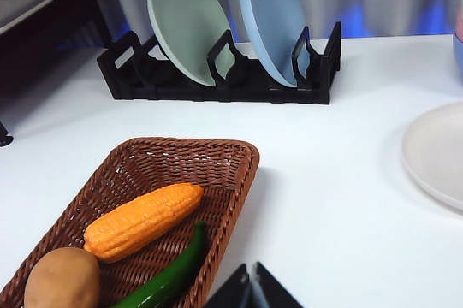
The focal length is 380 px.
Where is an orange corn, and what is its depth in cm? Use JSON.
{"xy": [143, 219], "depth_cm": 40.1}
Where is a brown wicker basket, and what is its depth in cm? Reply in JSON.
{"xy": [228, 162], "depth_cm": 46.1}
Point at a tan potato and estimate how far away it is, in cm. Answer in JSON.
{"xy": [61, 294], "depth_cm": 32.8}
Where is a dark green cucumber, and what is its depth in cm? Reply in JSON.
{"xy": [151, 290], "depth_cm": 34.7}
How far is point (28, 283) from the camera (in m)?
0.338
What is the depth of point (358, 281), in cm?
37.7
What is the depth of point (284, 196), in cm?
47.3
